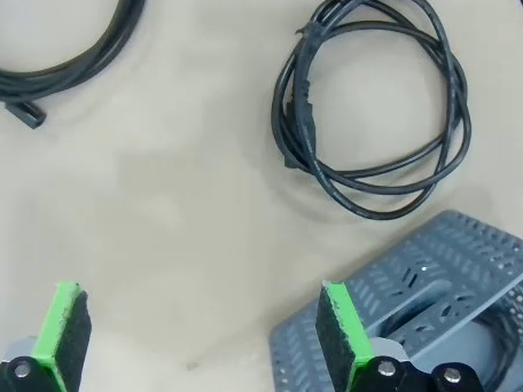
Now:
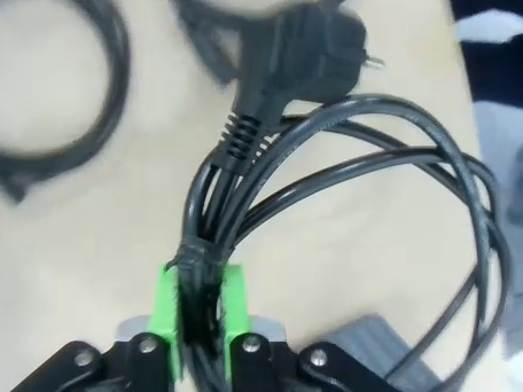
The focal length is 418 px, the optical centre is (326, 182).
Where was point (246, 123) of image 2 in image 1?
moved
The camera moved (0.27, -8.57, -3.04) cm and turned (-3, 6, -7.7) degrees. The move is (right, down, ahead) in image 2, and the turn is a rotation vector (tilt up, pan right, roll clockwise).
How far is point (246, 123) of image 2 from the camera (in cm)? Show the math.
Match in image 1: it moved, so can't triangulate
Estimated depth ≈ 14.0 cm
